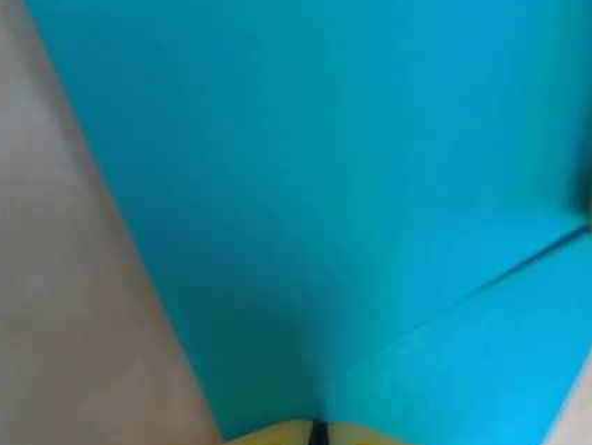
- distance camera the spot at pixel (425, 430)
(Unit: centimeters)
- 10.0cm or so.
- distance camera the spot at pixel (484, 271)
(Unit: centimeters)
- 9.6cm or so.
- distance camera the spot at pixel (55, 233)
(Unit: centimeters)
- 7.1cm or so.
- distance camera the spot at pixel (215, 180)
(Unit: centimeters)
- 7.6cm or so.
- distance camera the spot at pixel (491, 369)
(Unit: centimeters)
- 10.2cm or so.
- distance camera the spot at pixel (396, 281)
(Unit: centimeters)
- 9.0cm or so.
